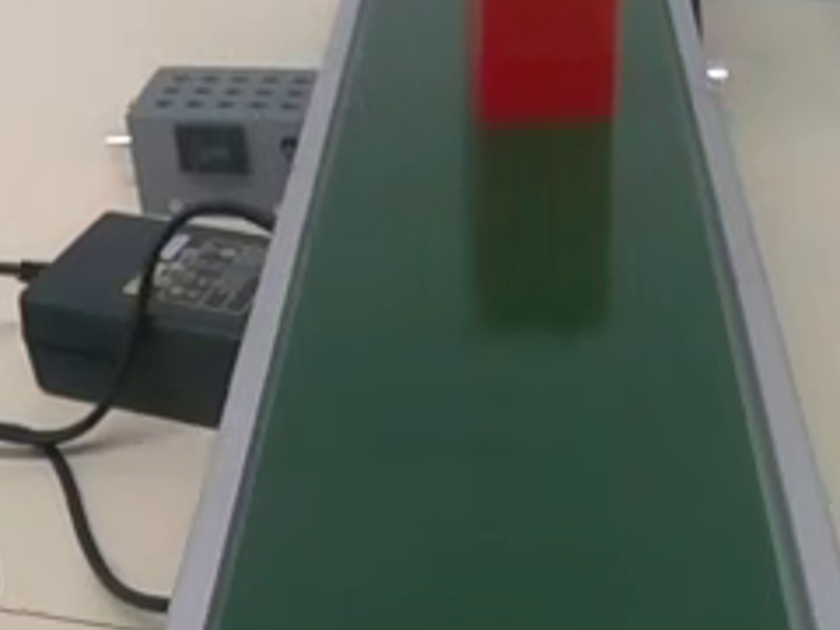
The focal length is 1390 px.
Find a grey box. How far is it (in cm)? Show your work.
Location: (211, 127)
Edge pixels: (220, 68), (220, 197)
Size in the image = 197 - 68 = 129 px
Real size ≈ 4.5 cm
Distance from the camera = focal length × real size / size in the image = 1390 × 4.5 / 129 = 48.5 cm
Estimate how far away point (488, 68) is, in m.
0.33
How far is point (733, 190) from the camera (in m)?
0.31
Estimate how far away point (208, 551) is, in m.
0.22
